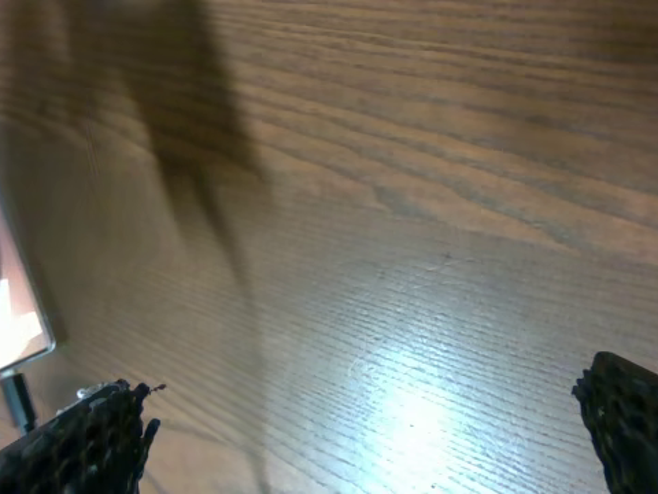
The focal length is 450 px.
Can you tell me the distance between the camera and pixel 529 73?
21.7cm

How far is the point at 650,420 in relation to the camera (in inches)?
2.83

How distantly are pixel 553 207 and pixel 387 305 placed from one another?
0.332ft

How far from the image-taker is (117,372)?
1.164ft

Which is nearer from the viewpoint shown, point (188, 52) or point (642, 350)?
point (642, 350)

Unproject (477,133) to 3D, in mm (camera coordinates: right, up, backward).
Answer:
(78, 59, -229)

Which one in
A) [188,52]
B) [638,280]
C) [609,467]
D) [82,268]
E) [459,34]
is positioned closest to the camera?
[609,467]

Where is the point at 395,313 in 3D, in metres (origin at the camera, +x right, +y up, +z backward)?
(0.038, -0.038, -0.252)

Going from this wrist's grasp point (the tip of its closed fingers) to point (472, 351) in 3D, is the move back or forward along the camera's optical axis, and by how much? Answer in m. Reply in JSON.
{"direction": "forward", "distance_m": 0.140}

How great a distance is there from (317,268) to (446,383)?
0.099m

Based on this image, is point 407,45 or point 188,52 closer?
point 407,45

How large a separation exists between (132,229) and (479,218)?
0.252 meters

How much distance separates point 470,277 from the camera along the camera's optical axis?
0.765 feet

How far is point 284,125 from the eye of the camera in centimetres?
27.9

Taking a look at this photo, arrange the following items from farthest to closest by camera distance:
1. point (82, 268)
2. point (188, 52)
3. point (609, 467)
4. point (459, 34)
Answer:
point (82, 268), point (188, 52), point (459, 34), point (609, 467)

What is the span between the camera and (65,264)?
14.81 inches

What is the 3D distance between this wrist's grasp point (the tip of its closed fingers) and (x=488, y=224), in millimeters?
162

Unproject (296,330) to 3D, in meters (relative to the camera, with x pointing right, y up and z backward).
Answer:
(-0.020, -0.052, -0.281)

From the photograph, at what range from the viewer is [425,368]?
24.6 cm

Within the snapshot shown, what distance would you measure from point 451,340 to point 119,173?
271mm

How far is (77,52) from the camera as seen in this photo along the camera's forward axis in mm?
358

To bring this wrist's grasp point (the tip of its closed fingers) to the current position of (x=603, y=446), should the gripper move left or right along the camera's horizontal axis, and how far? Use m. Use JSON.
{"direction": "right", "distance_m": 0.052}

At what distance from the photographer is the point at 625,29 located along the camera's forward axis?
0.198 m

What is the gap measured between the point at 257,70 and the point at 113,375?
258 millimetres

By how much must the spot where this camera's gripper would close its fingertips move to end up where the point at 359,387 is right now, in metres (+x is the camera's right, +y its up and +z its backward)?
(0.015, -0.049, -0.169)

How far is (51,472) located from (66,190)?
0.355 metres
